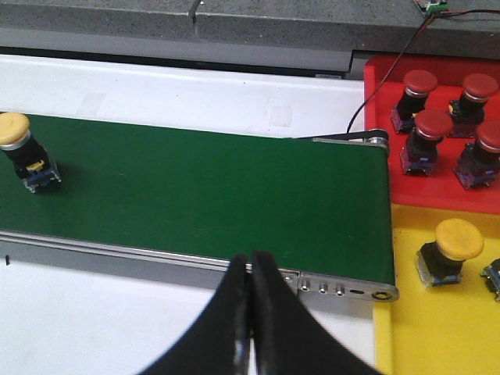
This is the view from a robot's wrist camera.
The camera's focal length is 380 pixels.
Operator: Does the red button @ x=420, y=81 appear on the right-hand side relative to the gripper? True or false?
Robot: True.
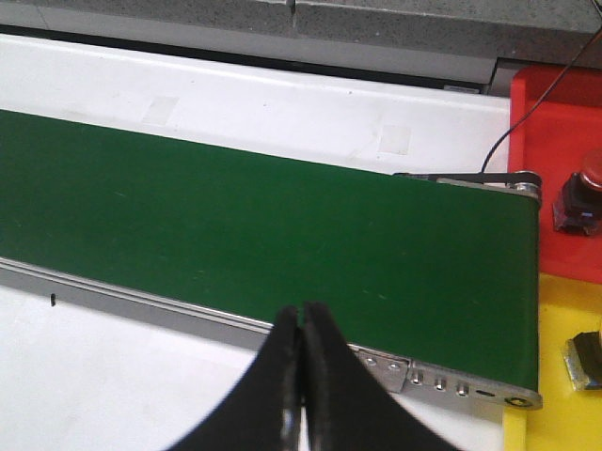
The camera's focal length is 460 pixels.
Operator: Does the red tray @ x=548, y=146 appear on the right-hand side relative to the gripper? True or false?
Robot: True.
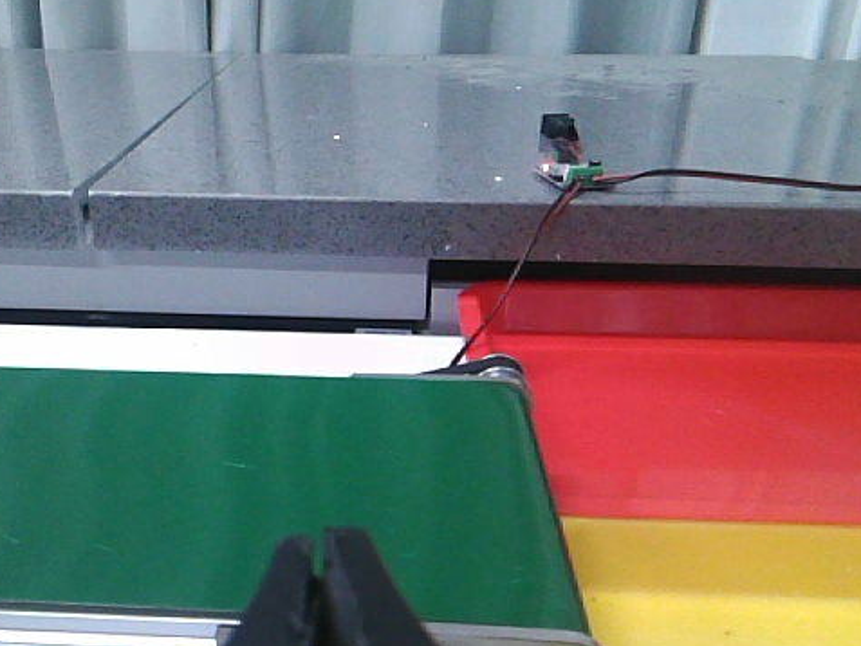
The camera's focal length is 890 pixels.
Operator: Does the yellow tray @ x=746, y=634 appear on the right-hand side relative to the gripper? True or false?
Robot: True.
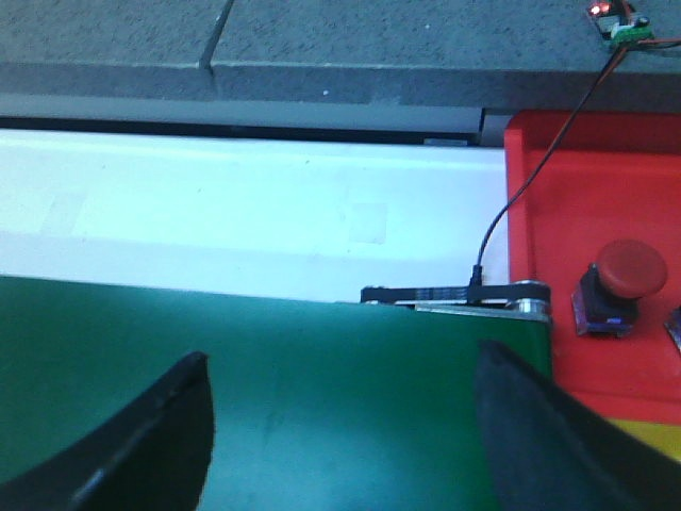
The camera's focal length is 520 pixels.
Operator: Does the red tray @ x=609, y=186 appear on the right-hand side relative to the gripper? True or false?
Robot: True.
